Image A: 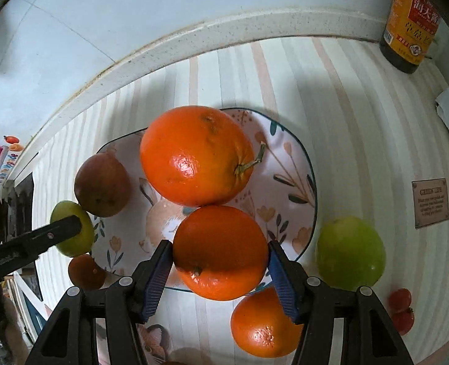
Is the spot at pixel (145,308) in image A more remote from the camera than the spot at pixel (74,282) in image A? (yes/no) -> no
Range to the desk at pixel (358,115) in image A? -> 14.8 cm
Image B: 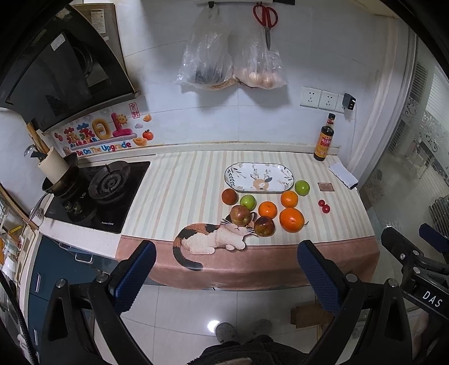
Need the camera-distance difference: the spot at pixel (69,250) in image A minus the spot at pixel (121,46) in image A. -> -5.6 cm
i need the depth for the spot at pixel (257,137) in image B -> 75.1 cm
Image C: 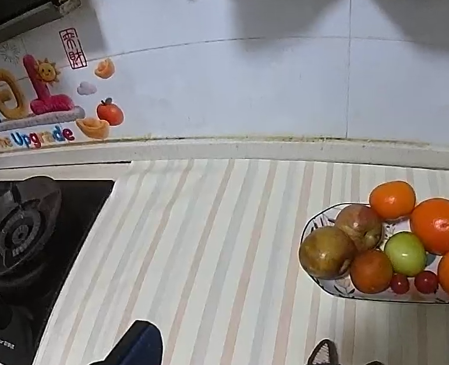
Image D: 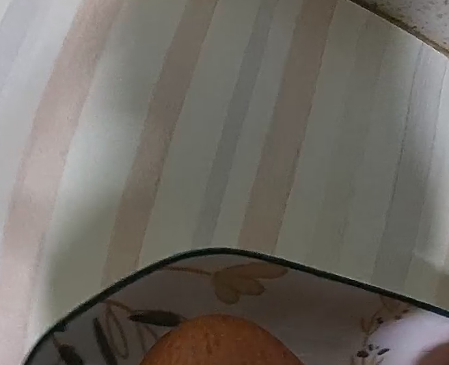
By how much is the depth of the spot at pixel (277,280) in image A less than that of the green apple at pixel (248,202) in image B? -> 46.7 cm
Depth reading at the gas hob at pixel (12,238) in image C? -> 61.2 cm
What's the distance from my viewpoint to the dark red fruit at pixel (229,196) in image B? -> 57.9 cm
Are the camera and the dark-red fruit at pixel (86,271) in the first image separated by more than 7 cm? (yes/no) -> yes
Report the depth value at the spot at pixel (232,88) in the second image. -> 57.2 cm
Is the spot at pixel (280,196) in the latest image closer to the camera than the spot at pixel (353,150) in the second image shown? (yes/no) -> yes
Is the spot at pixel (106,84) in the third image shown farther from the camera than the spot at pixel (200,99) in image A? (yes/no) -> yes
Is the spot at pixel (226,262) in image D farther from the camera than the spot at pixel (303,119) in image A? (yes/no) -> no
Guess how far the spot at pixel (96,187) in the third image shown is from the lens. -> 67.8 cm
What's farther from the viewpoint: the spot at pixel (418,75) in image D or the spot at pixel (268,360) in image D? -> the spot at pixel (418,75) in image D
